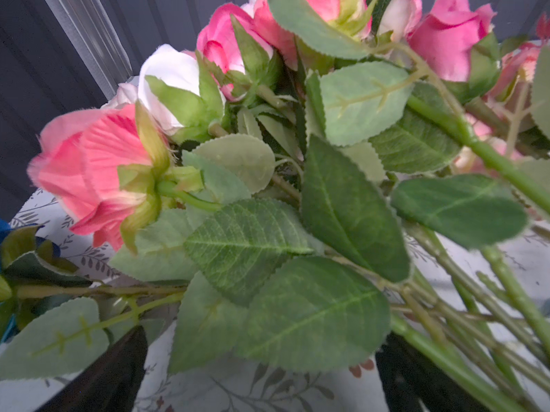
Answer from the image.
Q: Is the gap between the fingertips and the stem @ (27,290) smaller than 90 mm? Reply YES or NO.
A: NO
